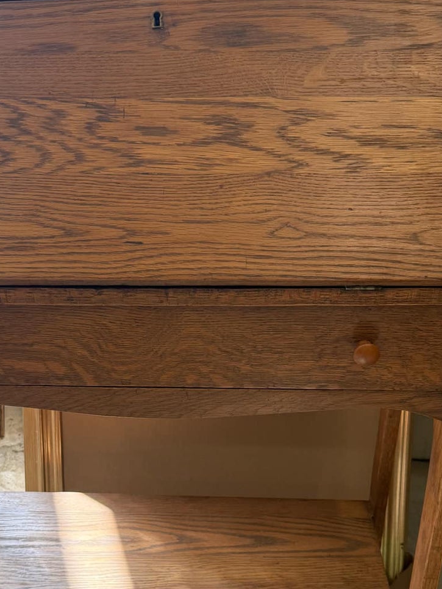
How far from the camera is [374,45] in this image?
131cm

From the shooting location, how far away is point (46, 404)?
4.28ft

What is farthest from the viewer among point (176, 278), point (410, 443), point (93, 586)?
point (410, 443)

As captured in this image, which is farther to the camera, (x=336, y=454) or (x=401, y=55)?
(x=336, y=454)

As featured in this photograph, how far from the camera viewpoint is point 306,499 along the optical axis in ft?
6.39

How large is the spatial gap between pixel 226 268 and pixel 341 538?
0.89 meters

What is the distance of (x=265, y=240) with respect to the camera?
120 cm

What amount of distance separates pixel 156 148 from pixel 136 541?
36.1 inches

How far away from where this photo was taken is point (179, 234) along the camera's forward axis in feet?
3.96

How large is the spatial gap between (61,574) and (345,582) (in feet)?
1.98

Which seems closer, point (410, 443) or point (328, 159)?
point (328, 159)

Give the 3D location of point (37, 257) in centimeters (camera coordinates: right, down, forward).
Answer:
(-27, -5, 119)

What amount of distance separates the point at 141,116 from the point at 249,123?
0.54 feet

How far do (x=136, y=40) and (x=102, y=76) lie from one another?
0.27 feet

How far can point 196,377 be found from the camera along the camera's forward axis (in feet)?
4.18

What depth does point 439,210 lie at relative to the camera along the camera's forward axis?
4.02 ft

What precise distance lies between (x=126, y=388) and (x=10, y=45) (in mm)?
578

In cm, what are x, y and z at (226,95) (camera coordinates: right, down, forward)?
(1, -30, 129)

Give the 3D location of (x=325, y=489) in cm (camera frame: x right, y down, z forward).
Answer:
(28, 53, 217)

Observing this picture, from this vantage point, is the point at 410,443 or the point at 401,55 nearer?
the point at 401,55

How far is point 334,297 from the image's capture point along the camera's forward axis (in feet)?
3.92

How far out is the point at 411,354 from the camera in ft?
4.14

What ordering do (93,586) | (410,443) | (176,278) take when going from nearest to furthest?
(176,278), (93,586), (410,443)
